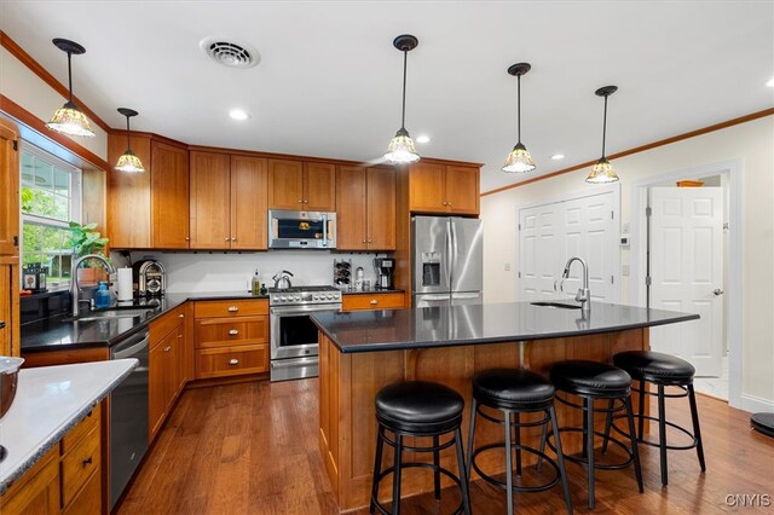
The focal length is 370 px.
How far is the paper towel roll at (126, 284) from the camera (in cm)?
312.1
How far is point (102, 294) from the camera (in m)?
2.818
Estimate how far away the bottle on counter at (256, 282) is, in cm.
395.5
